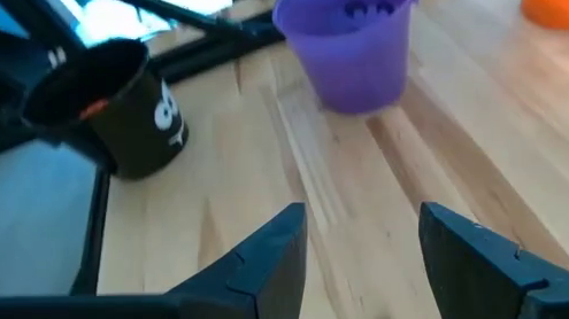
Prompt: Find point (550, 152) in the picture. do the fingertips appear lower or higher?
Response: lower

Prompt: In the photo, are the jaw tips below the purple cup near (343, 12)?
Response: yes

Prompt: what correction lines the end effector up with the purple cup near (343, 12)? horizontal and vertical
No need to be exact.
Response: left: 0 millimetres, up: 59 millimetres

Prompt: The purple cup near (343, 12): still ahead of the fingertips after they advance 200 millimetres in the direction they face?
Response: yes

